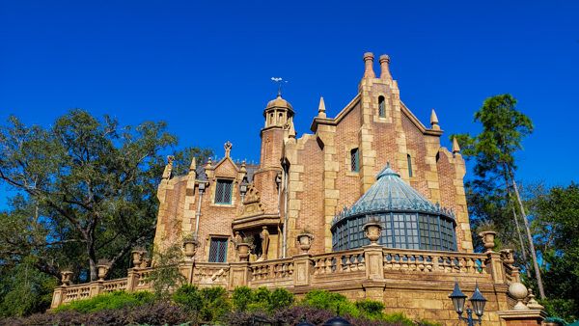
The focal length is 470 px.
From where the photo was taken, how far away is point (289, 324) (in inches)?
432

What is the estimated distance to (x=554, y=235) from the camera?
1154 inches

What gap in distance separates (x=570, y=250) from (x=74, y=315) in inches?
812

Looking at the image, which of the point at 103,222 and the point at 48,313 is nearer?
the point at 48,313

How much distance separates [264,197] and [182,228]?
501cm

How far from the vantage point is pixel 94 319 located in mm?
12055

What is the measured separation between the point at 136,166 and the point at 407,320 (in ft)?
77.0

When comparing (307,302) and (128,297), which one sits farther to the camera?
(128,297)

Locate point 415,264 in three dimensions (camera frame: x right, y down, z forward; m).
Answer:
(3.76, 3.04, 14.06)

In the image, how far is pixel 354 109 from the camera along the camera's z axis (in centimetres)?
2447

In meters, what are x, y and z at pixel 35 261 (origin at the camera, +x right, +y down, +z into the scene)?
(-14.29, 5.56, 26.47)

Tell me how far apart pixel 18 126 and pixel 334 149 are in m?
18.8

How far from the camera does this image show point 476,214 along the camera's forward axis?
125 ft

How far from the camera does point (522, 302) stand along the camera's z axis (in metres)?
11.2

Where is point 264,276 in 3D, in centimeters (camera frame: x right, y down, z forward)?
(-80, 368, 1530)

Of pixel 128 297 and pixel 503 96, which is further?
pixel 503 96

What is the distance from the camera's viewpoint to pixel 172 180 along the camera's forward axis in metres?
28.9

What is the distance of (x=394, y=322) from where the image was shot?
11.6 metres

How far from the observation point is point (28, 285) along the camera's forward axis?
27688 millimetres

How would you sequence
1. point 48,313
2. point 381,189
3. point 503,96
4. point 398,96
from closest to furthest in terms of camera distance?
1. point 48,313
2. point 381,189
3. point 398,96
4. point 503,96

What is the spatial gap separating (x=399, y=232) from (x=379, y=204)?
1383mm

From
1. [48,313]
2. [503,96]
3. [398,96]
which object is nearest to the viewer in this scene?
[48,313]

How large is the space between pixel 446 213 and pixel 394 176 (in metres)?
3.14
